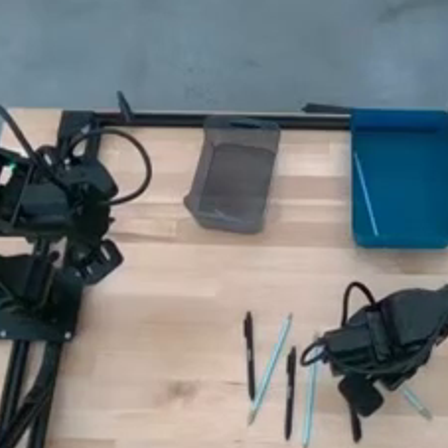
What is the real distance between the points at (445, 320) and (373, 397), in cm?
21.2
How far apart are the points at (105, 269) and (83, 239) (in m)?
0.049
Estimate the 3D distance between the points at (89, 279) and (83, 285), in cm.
1.2
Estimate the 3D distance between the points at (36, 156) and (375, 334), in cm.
47.8
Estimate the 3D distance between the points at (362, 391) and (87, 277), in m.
0.410
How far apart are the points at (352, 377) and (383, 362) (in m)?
0.131
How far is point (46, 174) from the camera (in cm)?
77.4
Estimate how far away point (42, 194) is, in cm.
62.9
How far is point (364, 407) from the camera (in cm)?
88.8
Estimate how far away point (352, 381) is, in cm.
90.6
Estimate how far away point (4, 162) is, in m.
0.649
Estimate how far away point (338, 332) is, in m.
0.831
